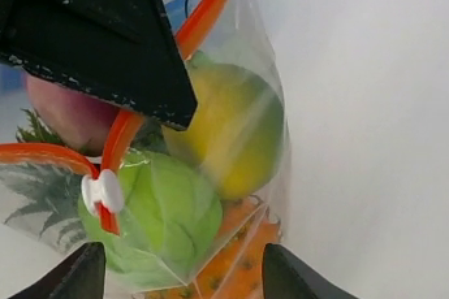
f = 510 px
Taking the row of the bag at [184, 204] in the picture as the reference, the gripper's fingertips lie below it.
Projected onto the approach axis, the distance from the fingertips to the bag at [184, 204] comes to 5.4 cm.
